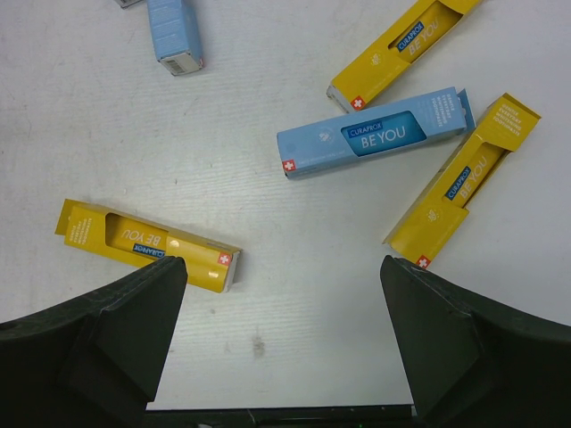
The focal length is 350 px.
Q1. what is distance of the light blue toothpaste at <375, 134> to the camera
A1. I'd say 12.1 in.

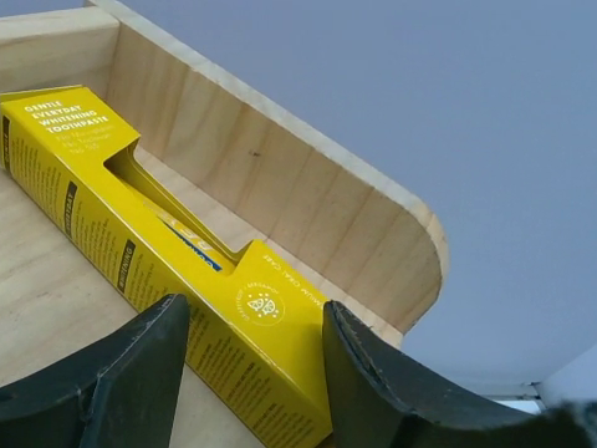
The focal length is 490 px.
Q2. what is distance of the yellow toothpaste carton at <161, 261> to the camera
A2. I'd say 5.8 in.

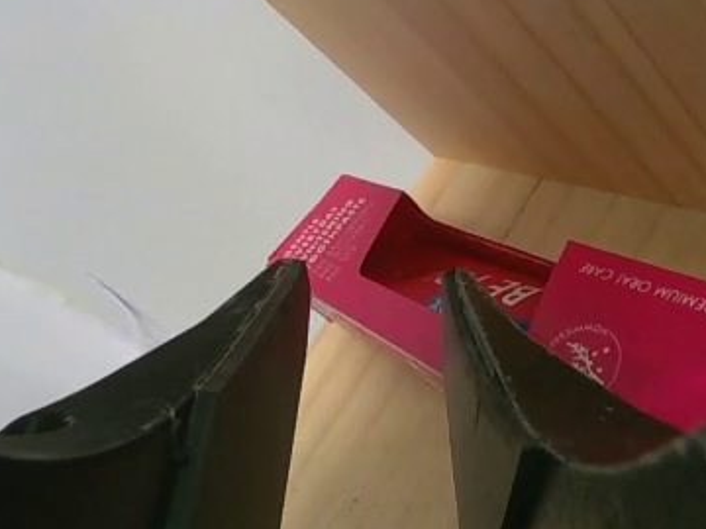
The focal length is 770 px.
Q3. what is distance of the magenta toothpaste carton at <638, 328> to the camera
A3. I'd say 5.0 in.

